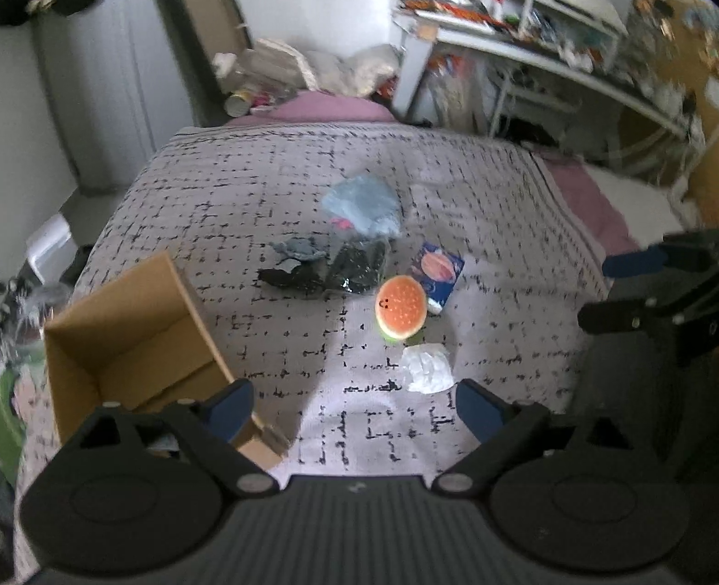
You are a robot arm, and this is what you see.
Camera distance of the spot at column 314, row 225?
Depth: 44.2 centimeters.
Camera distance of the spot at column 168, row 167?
Depth: 50.7 centimeters.
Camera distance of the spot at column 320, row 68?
Depth: 72.5 centimeters.
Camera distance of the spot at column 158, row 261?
Depth: 27.3 centimeters.
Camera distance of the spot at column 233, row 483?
Depth: 5.7 centimeters.
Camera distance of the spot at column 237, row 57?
Depth: 63.5 centimeters.
